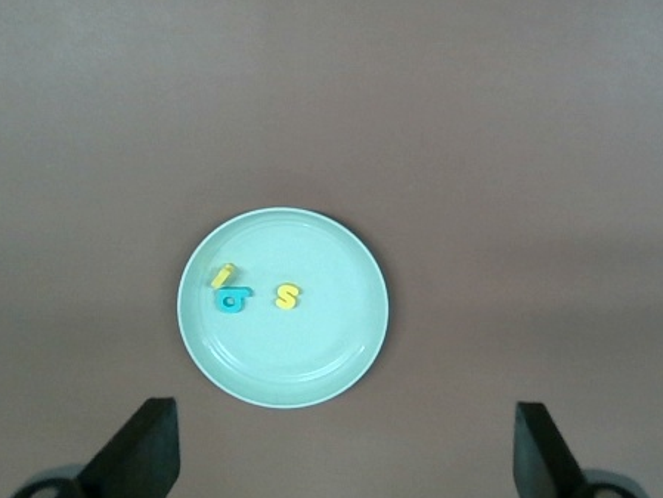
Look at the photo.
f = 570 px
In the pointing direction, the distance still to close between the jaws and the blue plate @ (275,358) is 39.2cm.
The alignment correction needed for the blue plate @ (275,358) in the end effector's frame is 9.9cm left and 13.8cm down.
